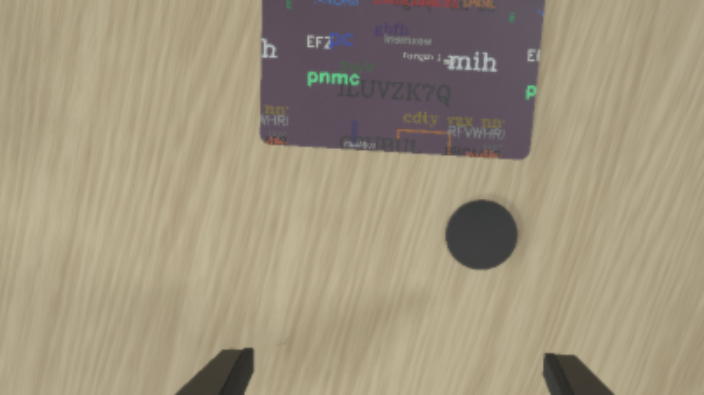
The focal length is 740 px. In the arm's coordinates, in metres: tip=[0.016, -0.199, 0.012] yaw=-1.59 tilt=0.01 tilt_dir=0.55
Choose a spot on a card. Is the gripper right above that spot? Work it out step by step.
Card: at (399, 63)
Where the gripper would land: (401, 264)
Offset right in the picture: about -0.002 m
Offset up in the picture: about 0.066 m
Picture right, in the arm's axes = (cos(yaw), sin(yaw)) = (cos(-1.59), sin(-1.59)) = (-0.019, -1.000)
Picture up, in the arm's axes = (-sin(yaw), cos(yaw)) = (1.000, -0.019)
Move = offset right * picture right + offset up * picture up = -0.002 * (-0.019, -1.000) + 0.066 * (1.000, -0.019) = (0.066, 0.001) m
Target = tip + move = (0.016, -0.199) + (0.066, 0.001) = (0.082, -0.198) m
Distance to move = sqrt(0.066^2 + 0.001^2) = 0.066 m
Lined up (within 0.02 m)? 0.066 >= 0.02, so no
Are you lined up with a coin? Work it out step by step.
Coin: at (481, 235)
Where the gripper would land: (401, 264)
Offset right in the picture: about 0.026 m
Offset up in the picture: about 0.011 m
Picture right, in the arm's axes = (cos(yaw), sin(yaw)) = (cos(-1.59), sin(-1.59)) = (-0.019, -1.000)
Picture up, in the arm's axes = (-sin(yaw), cos(yaw)) = (1.000, -0.019)
Move = offset right * picture right + offset up * picture up = 0.026 * (-0.019, -1.000) + 0.011 * (1.000, -0.019) = (0.011, -0.026) m
Target = tip + move = (0.016, -0.199) + (0.011, -0.026) = (0.027, -0.225) m
Distance to move = sqrt(0.011^2 + (-0.026)^2) = 0.028 m
Lined up (within 0.02 m)? 0.028 >= 0.02, so no
